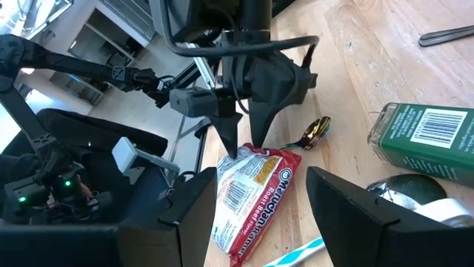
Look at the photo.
Question: Is the green can at pixel x=424, y=133 less than 7 centimeters away from the gripper tips or not? (yes/no)
Answer: no

